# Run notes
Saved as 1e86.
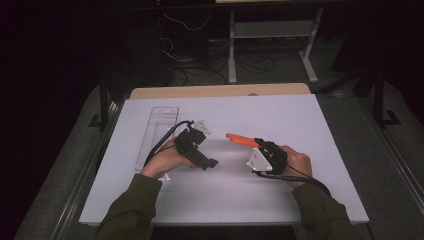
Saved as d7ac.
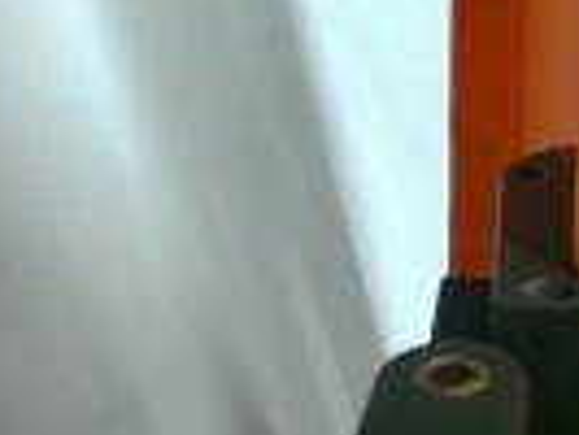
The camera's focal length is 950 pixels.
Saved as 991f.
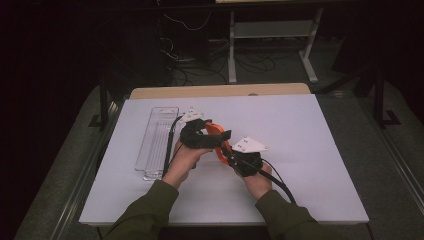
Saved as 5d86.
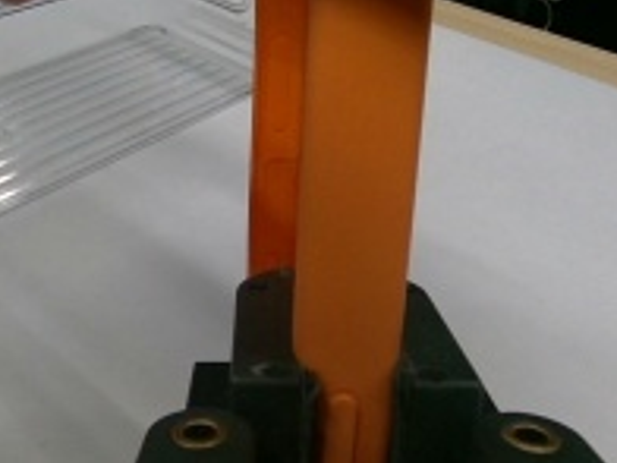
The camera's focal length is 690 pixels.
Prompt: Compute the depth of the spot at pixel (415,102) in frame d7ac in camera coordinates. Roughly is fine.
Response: 23 cm

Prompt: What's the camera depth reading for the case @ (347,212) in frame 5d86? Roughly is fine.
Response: 7 cm

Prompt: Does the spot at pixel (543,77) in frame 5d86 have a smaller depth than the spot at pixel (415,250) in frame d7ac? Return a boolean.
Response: false

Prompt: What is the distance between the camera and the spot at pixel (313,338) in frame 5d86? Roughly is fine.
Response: 7 cm

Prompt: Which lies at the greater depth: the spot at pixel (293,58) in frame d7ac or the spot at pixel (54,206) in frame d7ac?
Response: the spot at pixel (293,58) in frame d7ac

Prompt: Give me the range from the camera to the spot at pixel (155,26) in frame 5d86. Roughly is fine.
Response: 39 cm

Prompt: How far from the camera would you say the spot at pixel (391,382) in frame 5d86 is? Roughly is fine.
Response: 8 cm

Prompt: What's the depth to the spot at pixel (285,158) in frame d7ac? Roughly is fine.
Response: 19 cm

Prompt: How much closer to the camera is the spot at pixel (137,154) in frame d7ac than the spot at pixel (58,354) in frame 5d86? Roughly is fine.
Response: 3 cm

